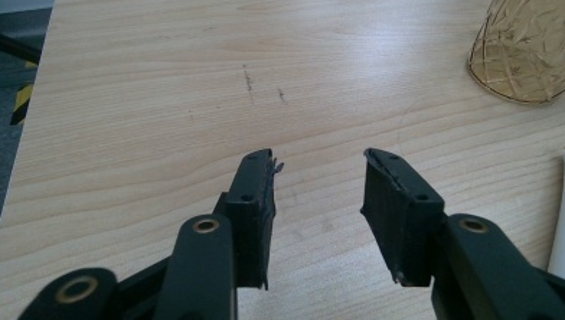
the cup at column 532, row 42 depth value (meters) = 0.196
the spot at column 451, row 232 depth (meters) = 0.067
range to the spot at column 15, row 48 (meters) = 1.012
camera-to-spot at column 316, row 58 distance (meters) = 0.242
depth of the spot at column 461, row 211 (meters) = 0.170
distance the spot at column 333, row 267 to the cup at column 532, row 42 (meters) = 0.191
